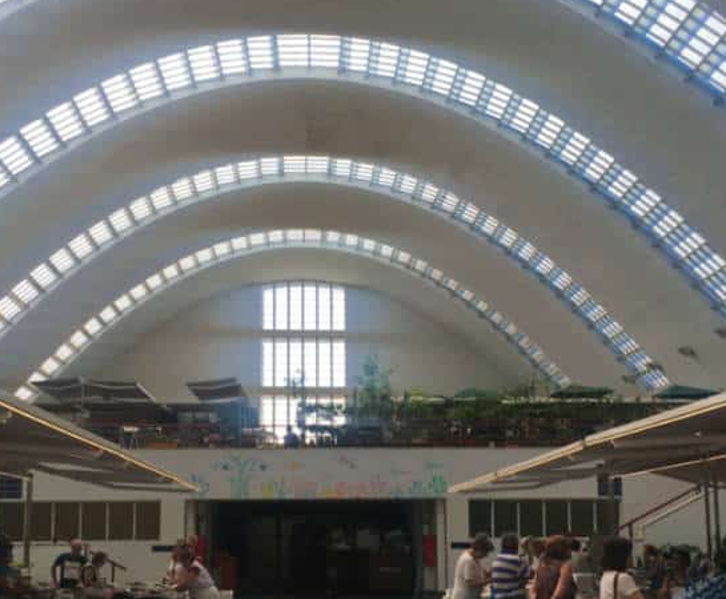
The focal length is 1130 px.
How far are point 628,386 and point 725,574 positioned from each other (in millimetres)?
40076

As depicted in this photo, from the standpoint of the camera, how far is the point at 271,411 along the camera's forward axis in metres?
56.3

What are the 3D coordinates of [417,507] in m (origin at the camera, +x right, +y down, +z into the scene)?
(1.58, 6.02, 32.27)

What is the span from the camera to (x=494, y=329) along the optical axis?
57039 mm

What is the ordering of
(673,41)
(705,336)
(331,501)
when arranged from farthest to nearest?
(705,336)
(331,501)
(673,41)

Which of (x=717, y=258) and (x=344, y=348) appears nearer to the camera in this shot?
(x=717, y=258)

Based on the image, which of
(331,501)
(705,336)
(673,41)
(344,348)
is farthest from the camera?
(344,348)

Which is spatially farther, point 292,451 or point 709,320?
point 709,320

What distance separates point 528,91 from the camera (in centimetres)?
3161

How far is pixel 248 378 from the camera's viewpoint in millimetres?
56677

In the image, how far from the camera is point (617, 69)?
94.5ft

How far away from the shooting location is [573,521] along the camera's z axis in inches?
1214

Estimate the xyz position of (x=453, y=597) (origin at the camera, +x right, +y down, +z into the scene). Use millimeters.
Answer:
(965, 3170, 11851)

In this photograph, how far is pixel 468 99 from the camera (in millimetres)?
35951

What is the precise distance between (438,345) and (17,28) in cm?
3567

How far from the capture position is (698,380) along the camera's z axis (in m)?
44.2

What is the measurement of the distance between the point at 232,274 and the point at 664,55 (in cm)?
3193

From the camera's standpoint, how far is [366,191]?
45589 millimetres

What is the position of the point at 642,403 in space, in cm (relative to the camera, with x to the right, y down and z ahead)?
(742, 277, 2971)

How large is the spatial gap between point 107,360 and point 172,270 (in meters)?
6.25

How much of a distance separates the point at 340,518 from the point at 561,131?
14059 mm

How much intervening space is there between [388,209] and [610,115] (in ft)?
57.3
